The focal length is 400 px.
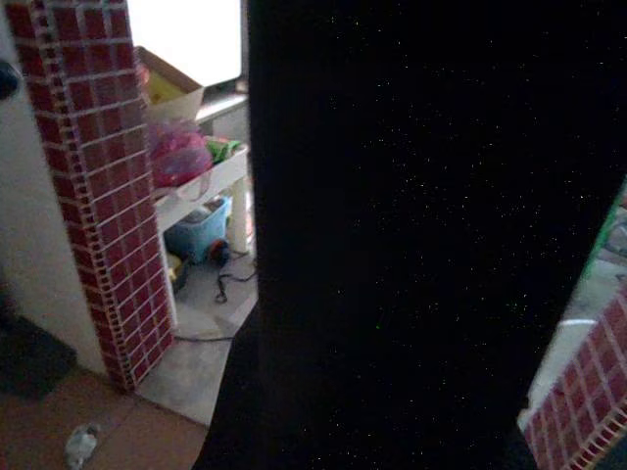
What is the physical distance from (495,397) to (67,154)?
2.355 ft

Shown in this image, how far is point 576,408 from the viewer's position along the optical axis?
650 mm

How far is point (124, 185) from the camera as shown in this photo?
764 millimetres

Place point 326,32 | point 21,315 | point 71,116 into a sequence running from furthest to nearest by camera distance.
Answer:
1. point 21,315
2. point 71,116
3. point 326,32

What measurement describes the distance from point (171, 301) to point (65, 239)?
0.395 m

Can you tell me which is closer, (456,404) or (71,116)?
(456,404)

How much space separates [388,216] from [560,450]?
81.3 cm

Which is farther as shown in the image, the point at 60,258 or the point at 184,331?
the point at 184,331

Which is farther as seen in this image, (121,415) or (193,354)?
(193,354)

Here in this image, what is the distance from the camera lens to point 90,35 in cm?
61.6

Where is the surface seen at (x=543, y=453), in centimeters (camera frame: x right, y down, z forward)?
(41.1, 39.7, 72.4)

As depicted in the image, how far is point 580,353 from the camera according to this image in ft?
2.227

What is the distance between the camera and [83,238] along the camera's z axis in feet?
2.362

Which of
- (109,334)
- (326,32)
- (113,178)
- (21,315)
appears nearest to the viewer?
(326,32)

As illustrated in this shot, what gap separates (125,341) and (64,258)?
227 millimetres

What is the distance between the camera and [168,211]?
98.8 centimetres

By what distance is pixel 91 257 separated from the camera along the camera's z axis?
29.05 inches

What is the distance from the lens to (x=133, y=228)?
32.23 inches

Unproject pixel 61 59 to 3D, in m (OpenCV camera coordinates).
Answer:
(-0.366, -0.251, 0.580)

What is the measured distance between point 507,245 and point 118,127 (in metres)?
0.782

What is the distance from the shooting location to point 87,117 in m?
0.646

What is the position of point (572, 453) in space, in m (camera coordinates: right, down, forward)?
(0.403, 0.346, 0.631)

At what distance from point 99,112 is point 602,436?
35.98 inches
